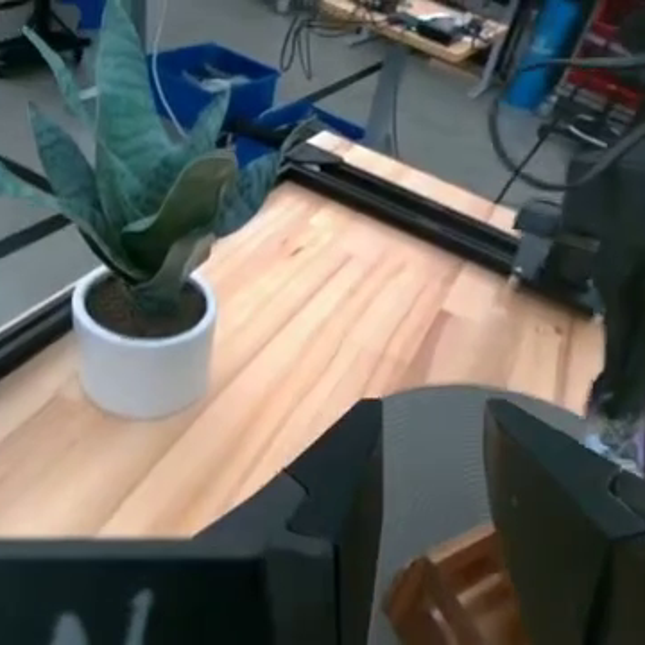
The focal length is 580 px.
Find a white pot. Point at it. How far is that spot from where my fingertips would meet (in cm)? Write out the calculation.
Where the fingertips would meet: at (436, 429), depth: about 11.0 cm
White pot: at (146, 375), depth: about 38.6 cm
Ahead = object depth - fingertip depth = 38.6 - 11.0 = 27.6 cm
Right of the fingertips: about -16.8 cm
Down from the fingertips: about 1.3 cm
Total distance = sqrt(ahead^2 + right^2 + down^2) = sqrt(27.6^2 + (-16.8)^2 + 1.3^2) = 32.3 cm
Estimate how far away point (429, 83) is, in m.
4.15
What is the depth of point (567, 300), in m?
0.69
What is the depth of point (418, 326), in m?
0.58
